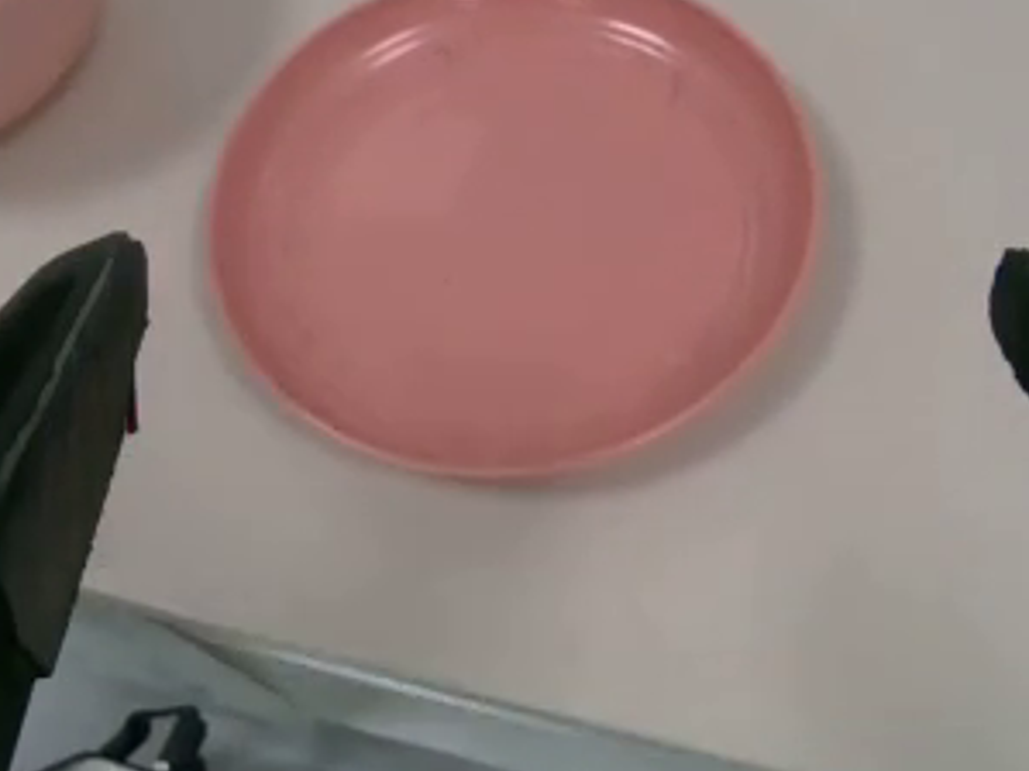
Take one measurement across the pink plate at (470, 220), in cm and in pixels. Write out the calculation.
Real size ≈ 18.2 cm
Opposite edges: (211, 220), (817, 220)
Apparent size = 817 − 211 = 606 px
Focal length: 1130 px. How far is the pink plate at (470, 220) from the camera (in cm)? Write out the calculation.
Depth = focal length × real size ÷ apparent size = 1130 × 18.2 ÷ 606 = 33.9 cm
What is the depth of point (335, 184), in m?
0.374
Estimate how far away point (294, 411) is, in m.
0.319
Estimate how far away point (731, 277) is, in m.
0.332
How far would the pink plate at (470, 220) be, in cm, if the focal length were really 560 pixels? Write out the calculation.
Depth = focal length × real size ÷ apparent size = 560 × 18.2 ÷ 606 = 16.8 cm
